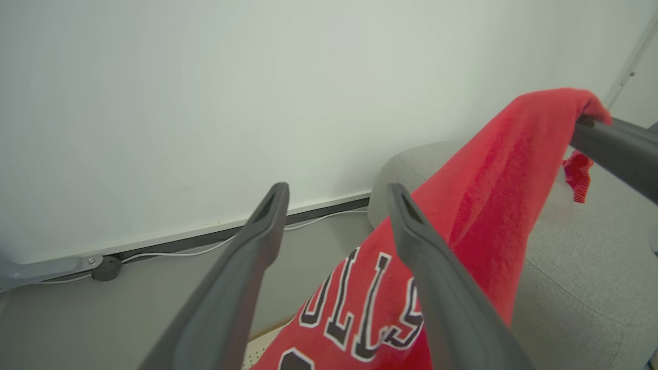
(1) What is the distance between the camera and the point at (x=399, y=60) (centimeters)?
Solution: 62.6 cm.
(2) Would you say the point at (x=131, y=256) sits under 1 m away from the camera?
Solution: Yes.
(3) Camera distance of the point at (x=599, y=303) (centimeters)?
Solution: 30.4 cm.
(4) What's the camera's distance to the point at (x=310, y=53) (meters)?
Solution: 0.528 m.
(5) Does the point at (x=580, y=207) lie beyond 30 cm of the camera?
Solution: Yes.
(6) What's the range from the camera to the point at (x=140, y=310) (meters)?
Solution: 0.514 m.
